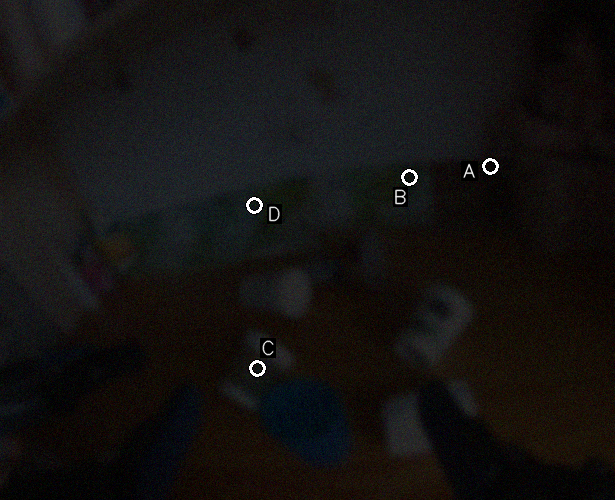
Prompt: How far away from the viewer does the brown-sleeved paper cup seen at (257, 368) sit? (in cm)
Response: 35.9 cm.

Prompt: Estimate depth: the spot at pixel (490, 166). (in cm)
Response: 52.3 cm.

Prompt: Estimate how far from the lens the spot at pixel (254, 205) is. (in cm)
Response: 66.9 cm.

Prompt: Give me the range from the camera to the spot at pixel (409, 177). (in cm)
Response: 57.1 cm.

